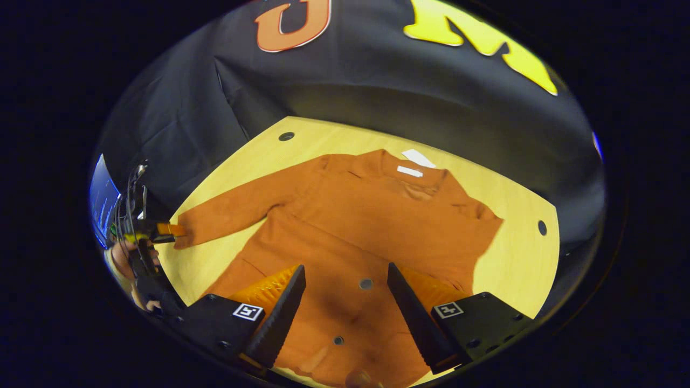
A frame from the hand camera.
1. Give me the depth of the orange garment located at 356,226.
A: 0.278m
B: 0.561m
A
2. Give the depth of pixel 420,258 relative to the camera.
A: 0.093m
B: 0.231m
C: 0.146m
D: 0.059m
B
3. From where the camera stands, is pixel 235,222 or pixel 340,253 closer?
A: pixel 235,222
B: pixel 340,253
B
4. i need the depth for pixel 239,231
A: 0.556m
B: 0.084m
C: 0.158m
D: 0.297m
D
